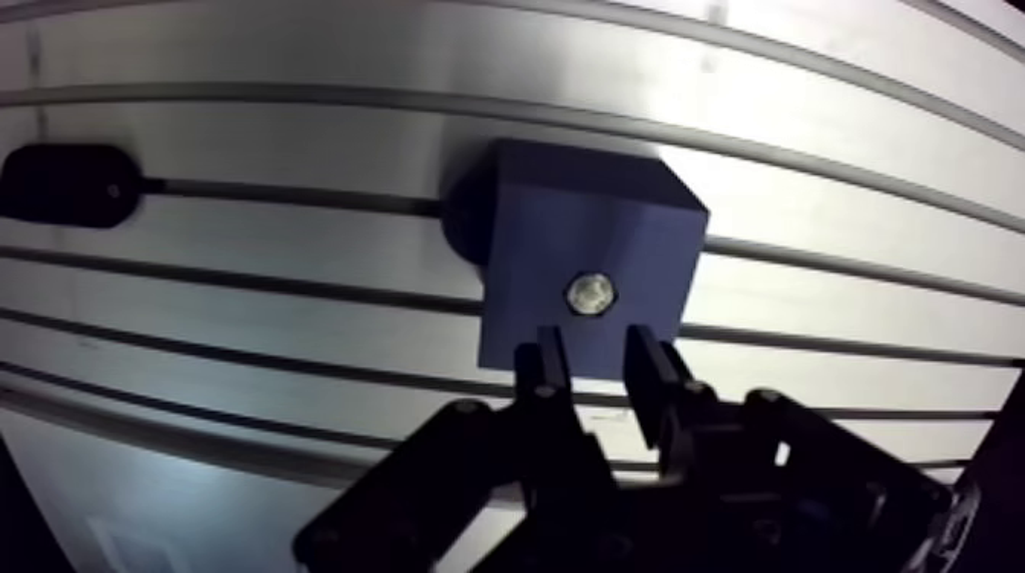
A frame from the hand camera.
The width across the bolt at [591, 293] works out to 17 mm.
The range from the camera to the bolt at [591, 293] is 208 mm.
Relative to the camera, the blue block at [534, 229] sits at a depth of 197 mm.
